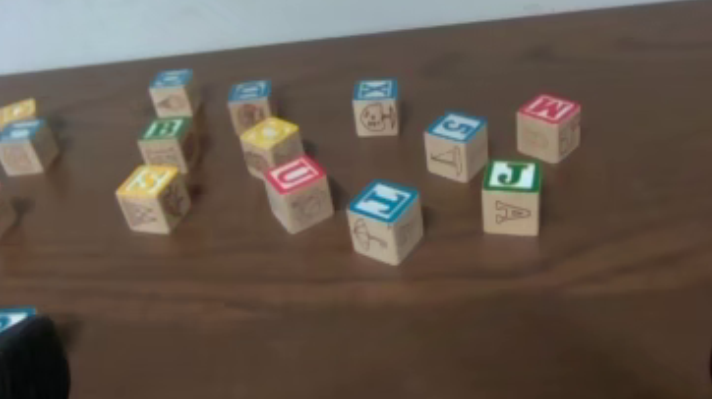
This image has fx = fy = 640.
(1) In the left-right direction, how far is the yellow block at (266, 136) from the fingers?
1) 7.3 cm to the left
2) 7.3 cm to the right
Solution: 1
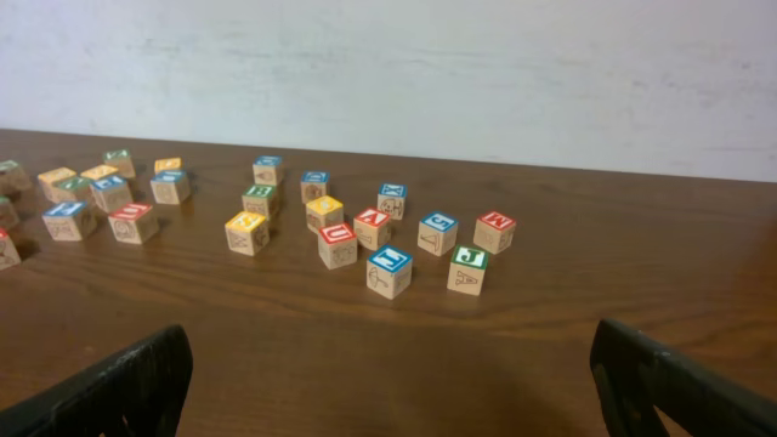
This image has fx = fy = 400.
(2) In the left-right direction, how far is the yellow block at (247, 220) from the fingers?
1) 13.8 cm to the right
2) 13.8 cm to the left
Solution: 2
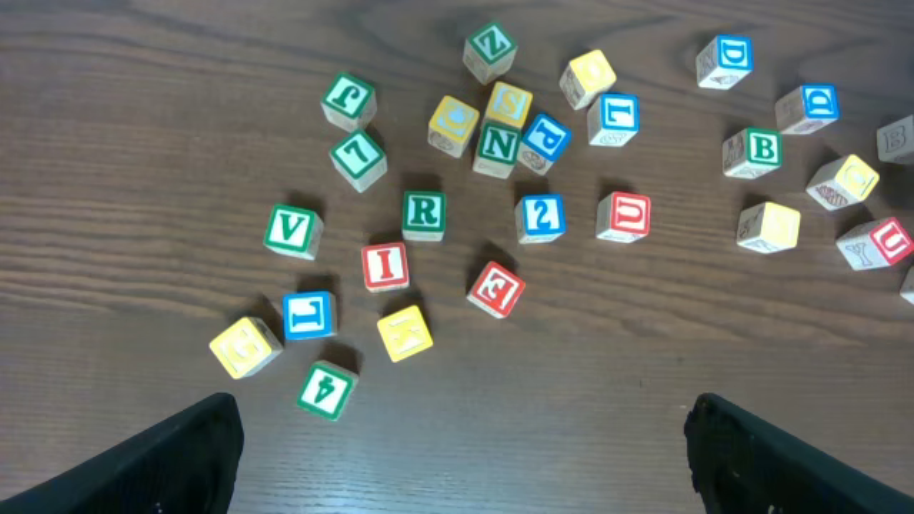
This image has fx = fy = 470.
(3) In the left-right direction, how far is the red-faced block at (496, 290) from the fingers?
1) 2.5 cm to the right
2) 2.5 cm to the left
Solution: 1
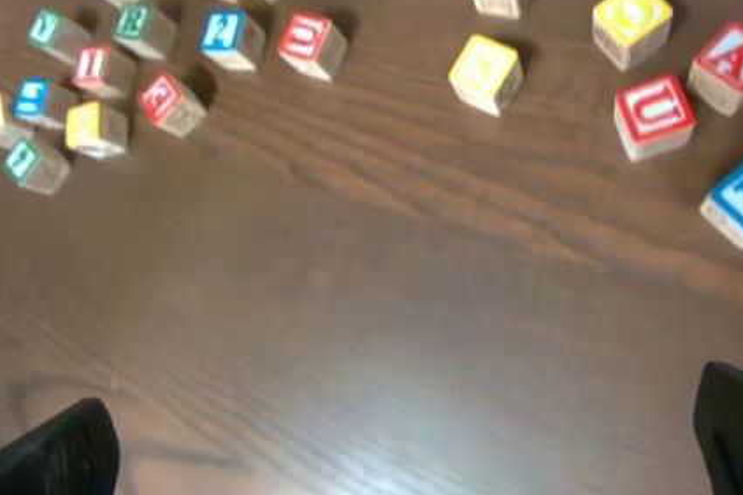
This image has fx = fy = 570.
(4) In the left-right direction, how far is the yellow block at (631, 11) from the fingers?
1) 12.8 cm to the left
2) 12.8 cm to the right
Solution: 2
